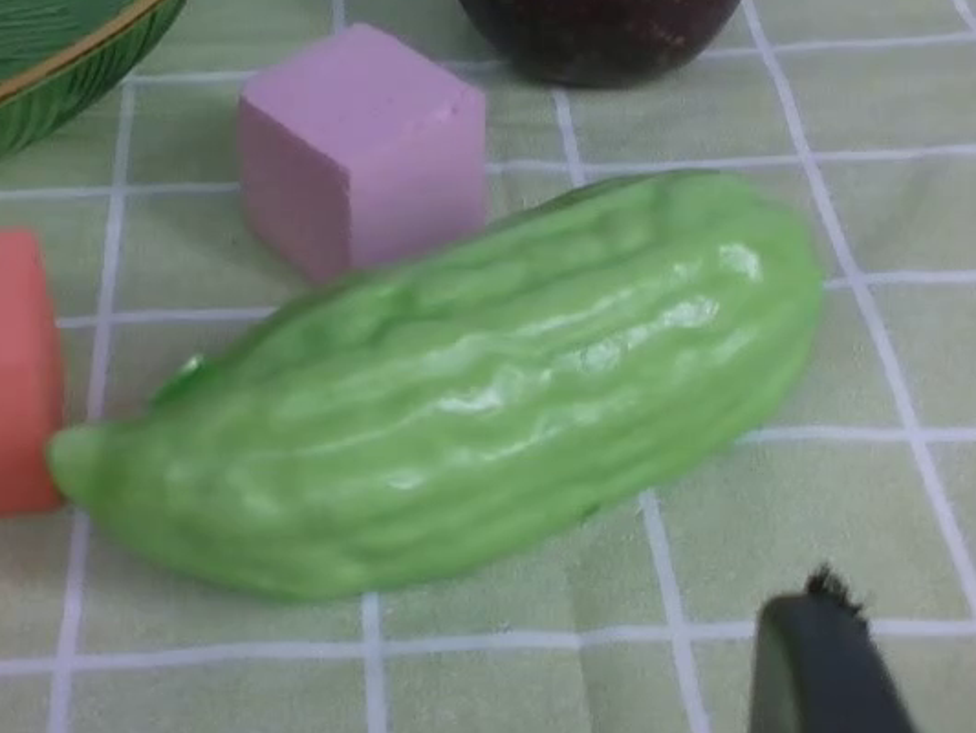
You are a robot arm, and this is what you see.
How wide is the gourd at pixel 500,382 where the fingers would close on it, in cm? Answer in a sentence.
Measured across, the gourd at pixel 500,382 comes to 4.9 cm.

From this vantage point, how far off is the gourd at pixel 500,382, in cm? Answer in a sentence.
The gourd at pixel 500,382 lies at roughly 24.7 cm from the camera.

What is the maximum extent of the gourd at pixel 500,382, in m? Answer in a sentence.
The overall length of the gourd at pixel 500,382 works out to 0.123 m.

